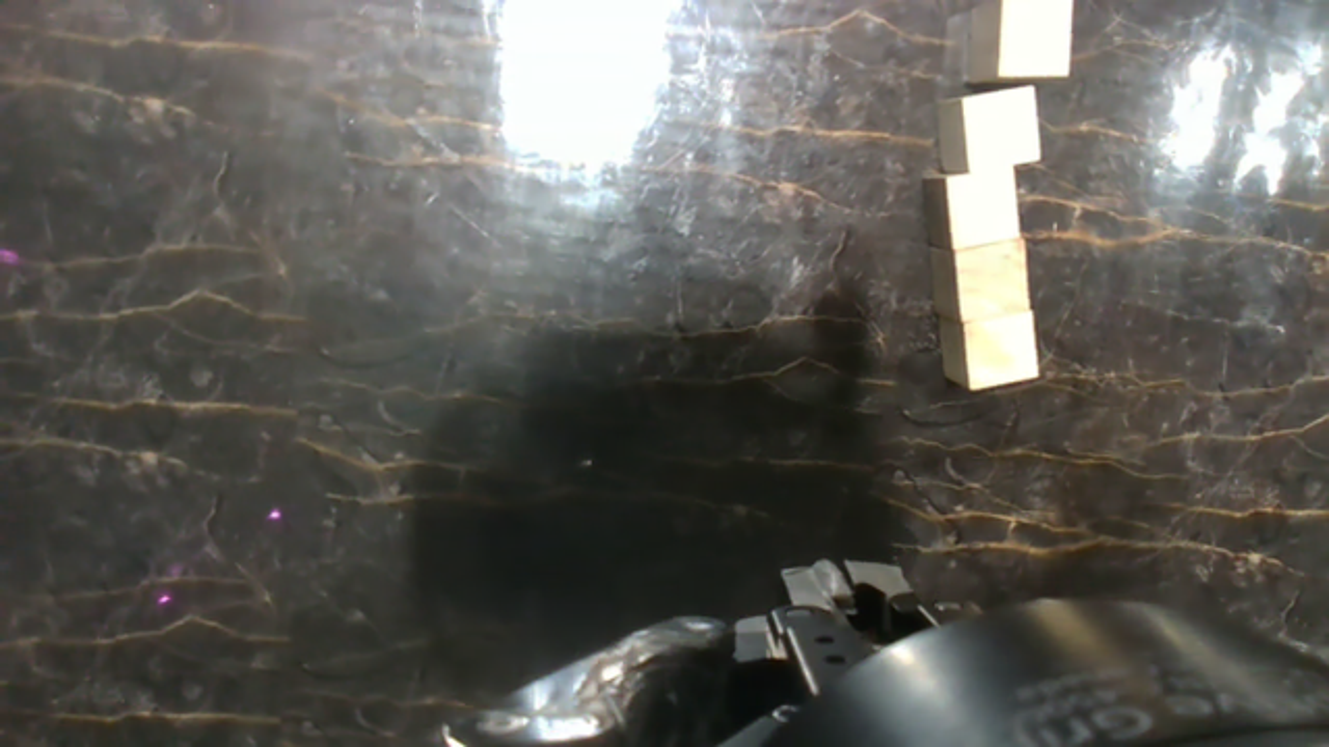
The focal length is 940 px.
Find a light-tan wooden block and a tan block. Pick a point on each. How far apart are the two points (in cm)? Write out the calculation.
Light-tan wooden block: at (989, 349), depth ~ 39.7 cm
Tan block: at (1018, 38), depth ~ 37.1 cm
Difference in the image plane ~ 12.1 cm
Depth difference = 39.7 - 37.1 = 2.6 cm
Straight-line distance = sqrt(difference in the image plane**2 + depth difference**2) = sqrt(12.1**2 + 2.6**2) = 12.4 cm
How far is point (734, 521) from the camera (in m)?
0.434
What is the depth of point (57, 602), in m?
0.412
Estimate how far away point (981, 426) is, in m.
0.435
